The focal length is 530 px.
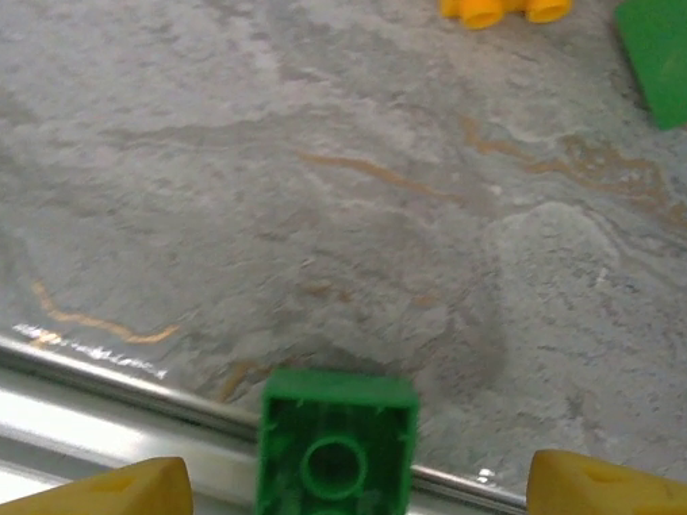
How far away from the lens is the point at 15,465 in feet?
0.411

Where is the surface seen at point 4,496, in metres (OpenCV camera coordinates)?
(-0.082, 0.058, 0.125)

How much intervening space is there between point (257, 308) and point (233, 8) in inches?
2.83

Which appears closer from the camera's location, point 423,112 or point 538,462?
point 538,462

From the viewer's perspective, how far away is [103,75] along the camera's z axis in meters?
0.127

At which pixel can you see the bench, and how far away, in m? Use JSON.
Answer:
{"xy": [326, 200], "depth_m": 0.129}

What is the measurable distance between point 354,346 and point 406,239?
29mm

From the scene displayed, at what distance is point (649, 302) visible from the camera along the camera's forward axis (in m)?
0.131

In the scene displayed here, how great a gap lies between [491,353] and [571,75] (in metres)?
0.072

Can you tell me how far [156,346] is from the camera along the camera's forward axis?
0.416 ft

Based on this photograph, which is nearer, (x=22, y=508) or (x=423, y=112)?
(x=22, y=508)

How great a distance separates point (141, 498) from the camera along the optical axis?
0.074m

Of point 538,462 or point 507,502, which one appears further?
point 507,502

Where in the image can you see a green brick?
(333, 491)

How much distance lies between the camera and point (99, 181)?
12.7 centimetres

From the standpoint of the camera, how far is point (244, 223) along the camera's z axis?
0.128 m

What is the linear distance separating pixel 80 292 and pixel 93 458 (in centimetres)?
4.0

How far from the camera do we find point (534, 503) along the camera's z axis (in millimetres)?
89

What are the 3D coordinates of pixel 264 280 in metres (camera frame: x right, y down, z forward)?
(-0.019, 0.006, 0.128)
